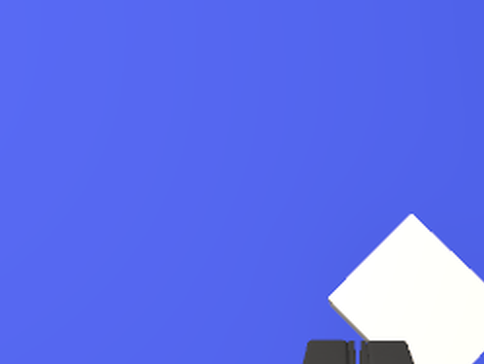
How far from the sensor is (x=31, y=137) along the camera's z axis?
0.893 feet

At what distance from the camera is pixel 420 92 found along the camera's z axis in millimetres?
261

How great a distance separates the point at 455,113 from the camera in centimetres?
25.8

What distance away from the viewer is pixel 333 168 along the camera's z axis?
0.259m

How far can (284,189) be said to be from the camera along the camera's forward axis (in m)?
0.259

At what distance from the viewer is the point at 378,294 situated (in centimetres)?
22.9

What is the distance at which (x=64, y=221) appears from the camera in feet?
0.870
